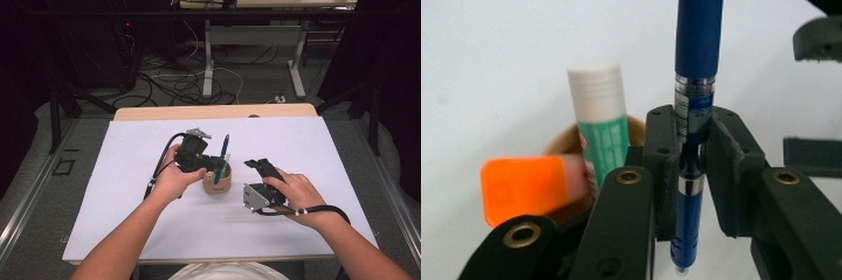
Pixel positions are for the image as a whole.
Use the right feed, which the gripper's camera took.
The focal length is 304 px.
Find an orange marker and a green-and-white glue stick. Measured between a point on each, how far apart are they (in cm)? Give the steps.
Orange marker: pixel (523, 187), depth: about 10.5 cm
Green-and-white glue stick: pixel (601, 120), depth: about 14.4 cm
Offset across the image: about 3.1 cm
Depth offset = 14.4 - 10.5 = 3.9 cm
Distance = sqrt(offset across the image^2 + depth offset^2) = sqrt(3.1^2 + 3.9^2) = 5.0 cm
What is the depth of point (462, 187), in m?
0.203
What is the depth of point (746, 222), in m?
0.084
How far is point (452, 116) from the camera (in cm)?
22.2
